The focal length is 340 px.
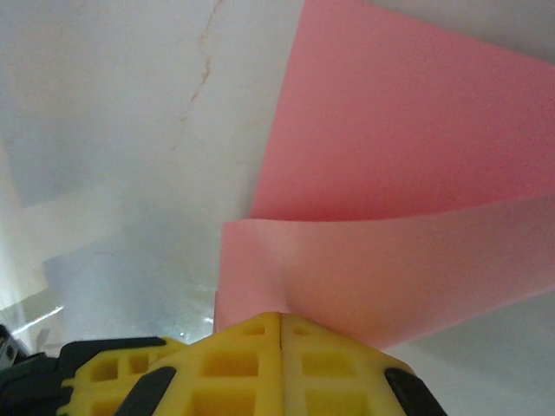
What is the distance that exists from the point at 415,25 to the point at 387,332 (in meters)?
0.063

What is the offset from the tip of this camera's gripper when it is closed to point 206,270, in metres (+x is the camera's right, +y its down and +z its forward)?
(-0.028, -0.009, 0.040)

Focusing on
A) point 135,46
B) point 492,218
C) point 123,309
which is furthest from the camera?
point 123,309

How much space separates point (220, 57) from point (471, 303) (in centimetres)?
8.6

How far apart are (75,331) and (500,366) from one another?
297 millimetres

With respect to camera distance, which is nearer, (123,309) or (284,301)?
(284,301)

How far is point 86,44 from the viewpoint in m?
0.129

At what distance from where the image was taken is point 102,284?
203 mm

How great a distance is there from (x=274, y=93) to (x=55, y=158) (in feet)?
0.486

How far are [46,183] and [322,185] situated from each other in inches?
7.40

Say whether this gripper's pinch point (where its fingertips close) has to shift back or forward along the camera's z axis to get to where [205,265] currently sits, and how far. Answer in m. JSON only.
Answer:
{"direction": "forward", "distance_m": 0.039}

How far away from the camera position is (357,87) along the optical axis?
0.071m

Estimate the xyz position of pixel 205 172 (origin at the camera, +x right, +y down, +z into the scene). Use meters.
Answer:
(-0.023, -0.012, 0.114)

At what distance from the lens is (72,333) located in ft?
0.917

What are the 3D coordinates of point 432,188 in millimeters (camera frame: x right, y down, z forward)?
(31, -4, 67)

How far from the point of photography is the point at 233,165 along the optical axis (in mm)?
106

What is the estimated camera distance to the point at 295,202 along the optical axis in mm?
90

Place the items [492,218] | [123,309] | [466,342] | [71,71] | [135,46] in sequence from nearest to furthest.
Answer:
[492,218], [466,342], [135,46], [71,71], [123,309]

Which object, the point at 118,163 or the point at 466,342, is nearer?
the point at 466,342

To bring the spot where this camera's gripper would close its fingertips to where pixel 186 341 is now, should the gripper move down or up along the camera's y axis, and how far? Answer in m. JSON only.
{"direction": "down", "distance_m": 0.032}

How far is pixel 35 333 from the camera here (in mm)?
360

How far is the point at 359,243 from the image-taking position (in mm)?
69

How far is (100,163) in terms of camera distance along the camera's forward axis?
0.505ft

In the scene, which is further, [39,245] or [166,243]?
[39,245]

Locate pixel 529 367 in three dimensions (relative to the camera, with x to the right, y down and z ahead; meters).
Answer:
(0.056, 0.035, 0.074)

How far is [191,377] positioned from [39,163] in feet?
0.624

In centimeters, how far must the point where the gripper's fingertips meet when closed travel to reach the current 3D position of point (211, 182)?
5.2
